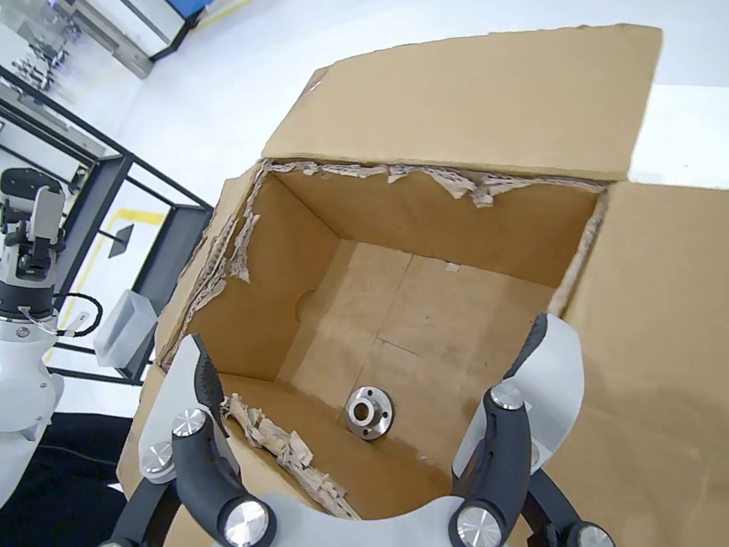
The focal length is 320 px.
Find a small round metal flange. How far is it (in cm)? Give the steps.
Position in the image: (369, 413)
Opposite edges: (345, 413), (393, 413)
Size in pixels = 393 − 345 = 48 px
True size ≈ 5.2 cm
Distance = focal length × true size / size in pixels = 320 × 5.2 / 48 = 34.7 cm
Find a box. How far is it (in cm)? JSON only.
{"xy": [432, 235], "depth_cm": 30.7}
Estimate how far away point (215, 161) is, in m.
2.122
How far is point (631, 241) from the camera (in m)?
0.148
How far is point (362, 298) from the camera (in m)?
0.396
